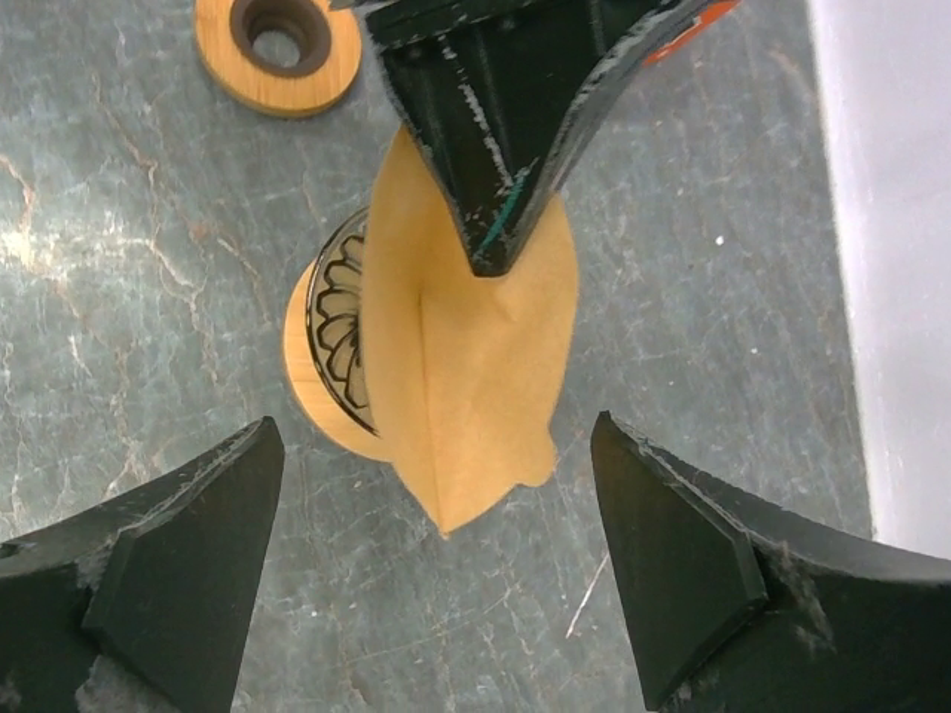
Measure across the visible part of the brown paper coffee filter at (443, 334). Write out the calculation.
True size ≈ 6.2 cm
Edge pixels: (360, 323), (568, 351)
Size in the image = √((568 − 360)² + (351 − 323)²) = 210 px
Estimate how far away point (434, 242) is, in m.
0.213
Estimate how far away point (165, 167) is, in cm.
37.8
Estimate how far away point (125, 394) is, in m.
0.357
